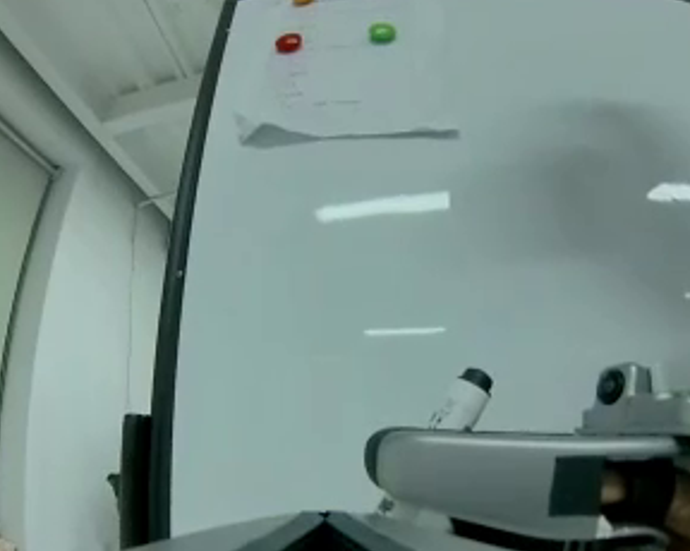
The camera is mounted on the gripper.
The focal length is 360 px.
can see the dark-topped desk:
No
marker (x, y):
(463, 401)
